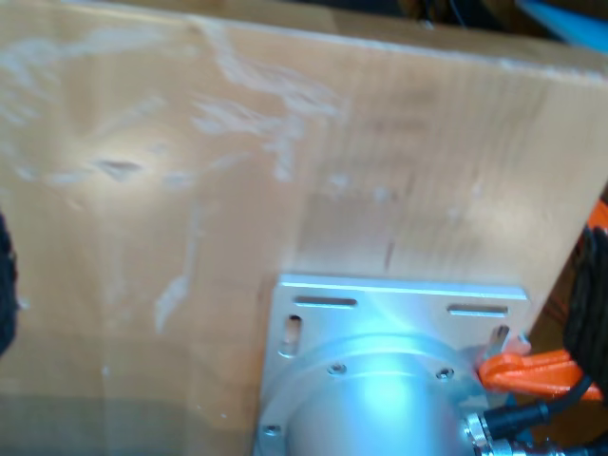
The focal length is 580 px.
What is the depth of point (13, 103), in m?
0.222
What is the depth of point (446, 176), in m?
0.247
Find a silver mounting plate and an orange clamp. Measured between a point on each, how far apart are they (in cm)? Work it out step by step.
Silver mounting plate: pixel (399, 314), depth: about 28.1 cm
Orange clamp: pixel (532, 365), depth: about 29.6 cm
Gap in the image plane: about 7.5 cm
Depth gap = 29.6 - 28.1 = 1.5 cm
Total distance = sqrt(gap in the image plane^2 + depth gap^2) = sqrt(7.5^2 + 1.5^2) = 7.6 cm
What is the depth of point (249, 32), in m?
0.212
